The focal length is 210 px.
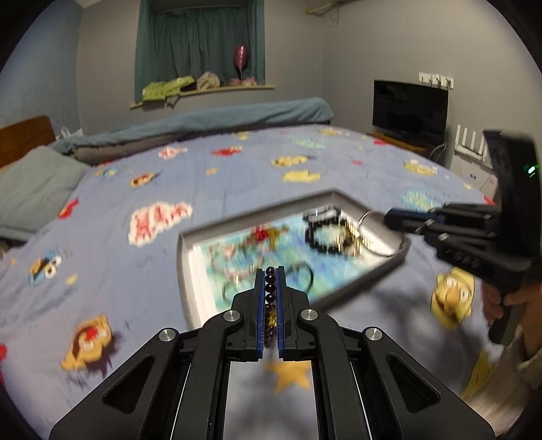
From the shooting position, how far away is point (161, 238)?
33.8 centimetres

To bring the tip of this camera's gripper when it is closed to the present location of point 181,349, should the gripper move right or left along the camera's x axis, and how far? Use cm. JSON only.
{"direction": "left", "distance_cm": 3.4}

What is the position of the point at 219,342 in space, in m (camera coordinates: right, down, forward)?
(-0.018, 0.042, 0.063)

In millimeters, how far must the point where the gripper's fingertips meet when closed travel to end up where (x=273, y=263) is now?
154

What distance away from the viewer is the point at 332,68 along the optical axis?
1.914m

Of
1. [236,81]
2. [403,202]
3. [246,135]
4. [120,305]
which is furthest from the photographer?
[236,81]

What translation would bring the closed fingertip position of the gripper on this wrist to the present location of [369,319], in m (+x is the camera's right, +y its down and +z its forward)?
(0.110, 0.071, 0.066)

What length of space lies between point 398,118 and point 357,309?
5.575ft

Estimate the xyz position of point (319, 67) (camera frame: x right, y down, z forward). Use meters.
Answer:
(0.623, -2.010, 2.067)

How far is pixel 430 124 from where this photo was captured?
3.387 feet

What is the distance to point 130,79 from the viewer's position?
54.36 inches

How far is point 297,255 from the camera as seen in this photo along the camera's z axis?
0.962 feet

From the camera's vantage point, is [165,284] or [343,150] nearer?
[165,284]

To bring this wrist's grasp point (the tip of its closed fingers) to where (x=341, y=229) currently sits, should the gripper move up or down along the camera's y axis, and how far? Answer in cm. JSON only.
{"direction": "up", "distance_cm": 2.5}

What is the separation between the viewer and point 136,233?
0.352 metres

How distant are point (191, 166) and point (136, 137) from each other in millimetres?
586

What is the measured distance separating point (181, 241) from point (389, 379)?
30.8 cm

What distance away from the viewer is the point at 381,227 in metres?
0.297

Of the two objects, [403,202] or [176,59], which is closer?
[403,202]

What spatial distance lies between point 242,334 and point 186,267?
0.227m

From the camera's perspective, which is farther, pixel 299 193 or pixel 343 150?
pixel 343 150

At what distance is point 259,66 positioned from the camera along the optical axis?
6.194 ft

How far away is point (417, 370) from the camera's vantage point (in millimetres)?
43

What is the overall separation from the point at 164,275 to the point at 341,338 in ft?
0.899

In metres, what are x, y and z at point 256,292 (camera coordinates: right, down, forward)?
(-0.007, 0.033, 0.097)

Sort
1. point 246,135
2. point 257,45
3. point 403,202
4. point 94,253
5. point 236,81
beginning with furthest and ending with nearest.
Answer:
1. point 236,81
2. point 257,45
3. point 246,135
4. point 403,202
5. point 94,253

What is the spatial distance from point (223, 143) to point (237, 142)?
6.9 cm
